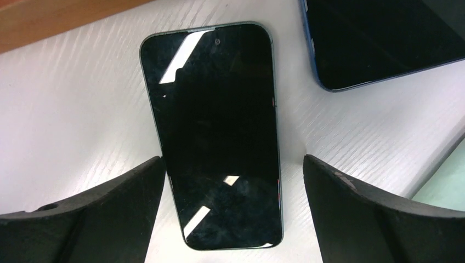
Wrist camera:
### Sorting the image centre and the green cloth at (441, 194) by x ascending, which comes first, the centre or the object?
The centre.

### Would pulling the green cloth at (441, 194) to the right bring it closer to the centre of the photo?
No.

